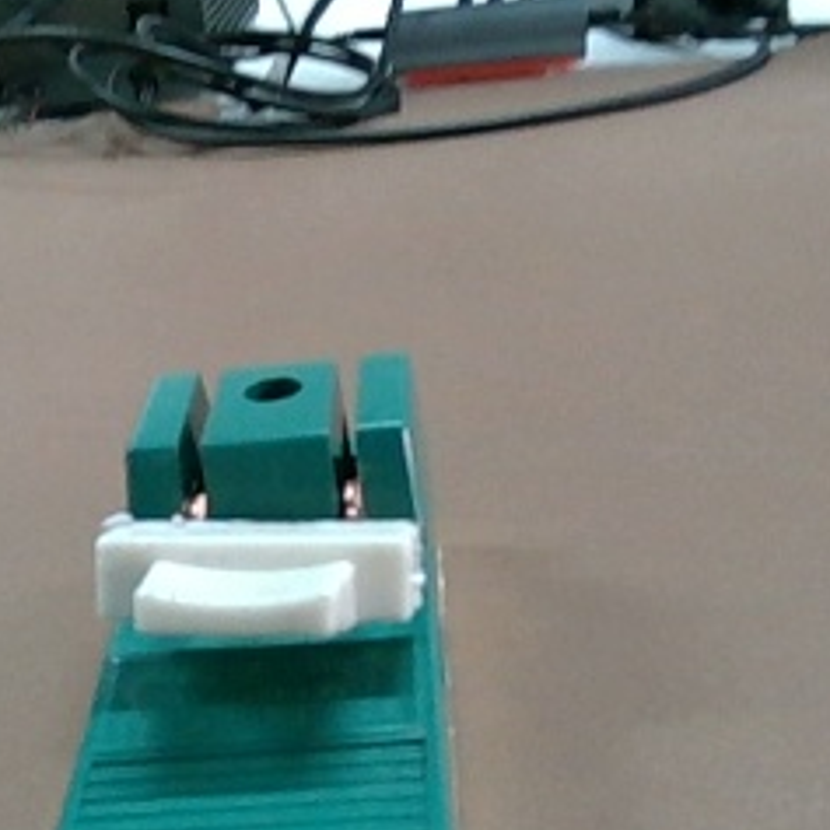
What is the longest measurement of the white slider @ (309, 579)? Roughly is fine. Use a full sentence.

A ruler laid along the white slider @ (309, 579) would read about 4 centimetres.

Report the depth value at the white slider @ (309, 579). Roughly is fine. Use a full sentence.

The white slider @ (309, 579) appears at a camera distance of 15 centimetres.

